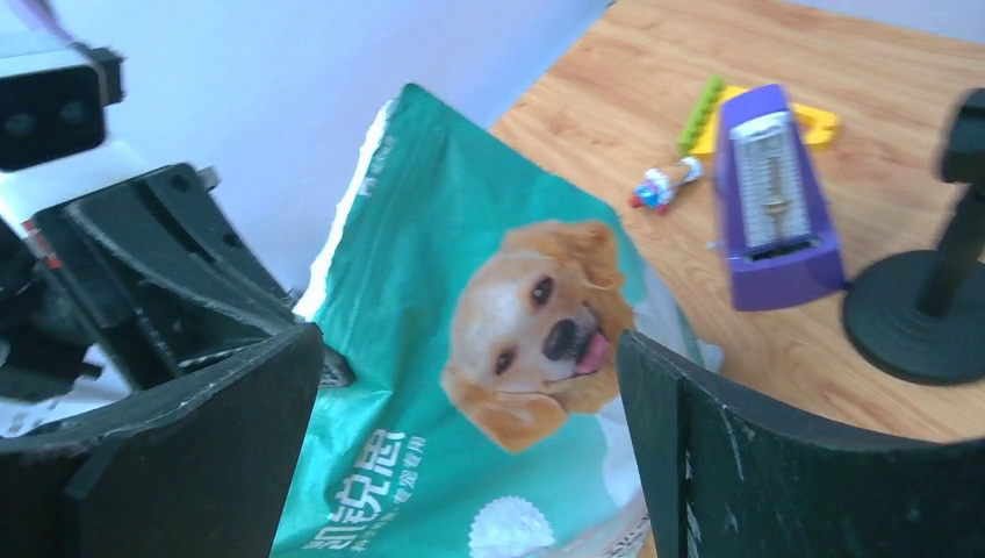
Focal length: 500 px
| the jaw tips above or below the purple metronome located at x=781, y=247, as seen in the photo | below |
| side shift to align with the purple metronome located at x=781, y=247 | 24.6cm right |
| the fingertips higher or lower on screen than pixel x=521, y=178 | lower |
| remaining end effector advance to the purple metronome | 19.7cm |
